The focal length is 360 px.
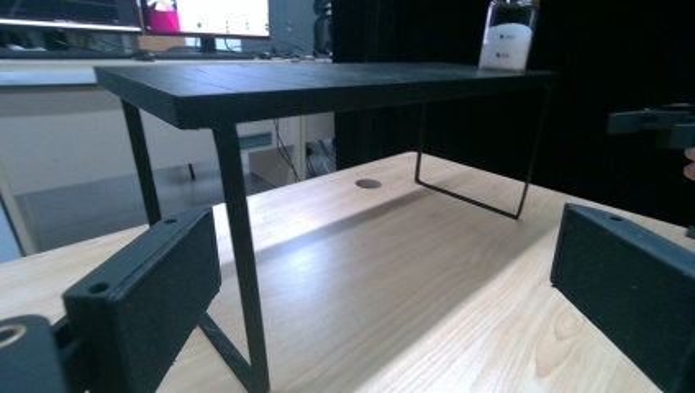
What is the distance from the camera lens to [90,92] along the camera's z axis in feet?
3.000

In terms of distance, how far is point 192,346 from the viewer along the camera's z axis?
28.3cm

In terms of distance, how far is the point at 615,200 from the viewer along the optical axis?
0.805 m

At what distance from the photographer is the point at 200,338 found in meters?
0.291

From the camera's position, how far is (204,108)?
0.564ft
